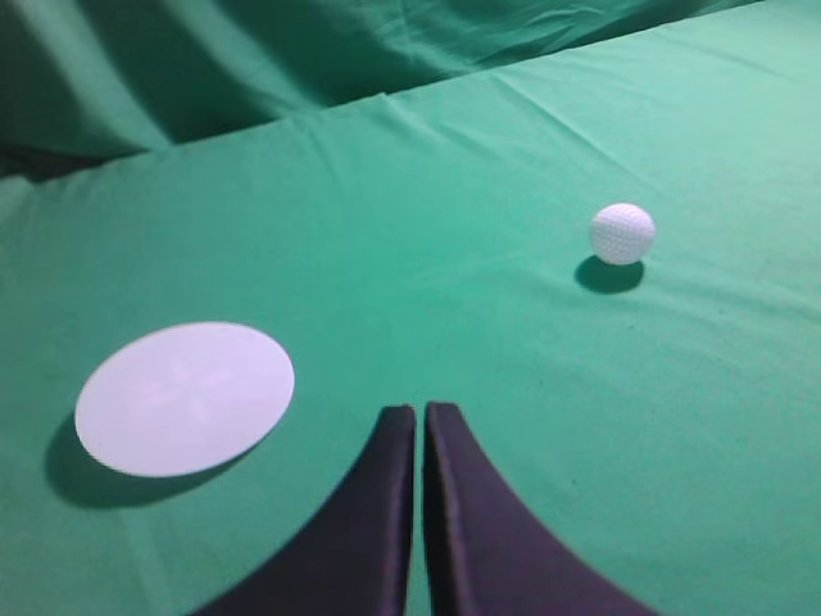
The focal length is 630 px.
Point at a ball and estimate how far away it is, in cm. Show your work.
Pixel: (622, 230)
Edge pixels: (622, 203), (622, 265)
Size in the image = 265 - 203 = 62 px
True size ≈ 4.0 cm
Distance from the camera = focal length * true size / size in the image = 630 * 4.0 / 62 = 40.6 cm
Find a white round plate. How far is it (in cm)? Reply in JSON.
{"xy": [193, 394], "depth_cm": 37.0}
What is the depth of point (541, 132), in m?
0.608
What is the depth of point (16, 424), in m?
0.376
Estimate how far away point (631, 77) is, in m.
0.689
